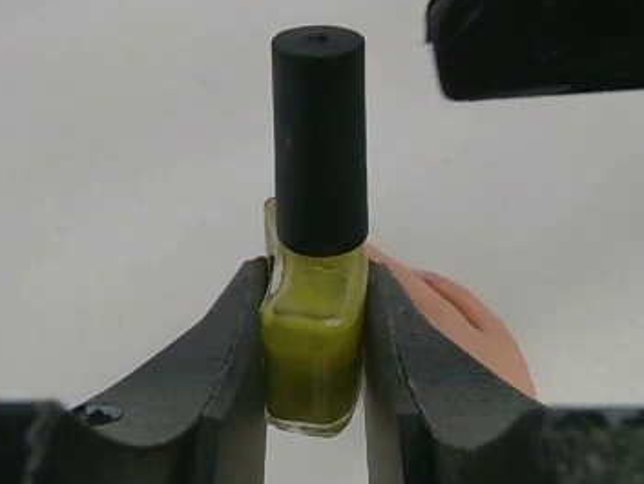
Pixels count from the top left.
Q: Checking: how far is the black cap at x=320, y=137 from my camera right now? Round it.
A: 11 centimetres
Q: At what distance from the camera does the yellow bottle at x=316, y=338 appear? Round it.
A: 12 centimetres
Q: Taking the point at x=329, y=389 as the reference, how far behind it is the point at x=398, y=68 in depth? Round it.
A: 46 centimetres
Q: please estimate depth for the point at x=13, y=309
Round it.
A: 44 centimetres
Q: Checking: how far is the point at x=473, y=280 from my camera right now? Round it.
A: 47 centimetres
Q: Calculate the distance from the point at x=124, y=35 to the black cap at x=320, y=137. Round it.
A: 53 centimetres
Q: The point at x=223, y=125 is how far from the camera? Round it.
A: 54 centimetres
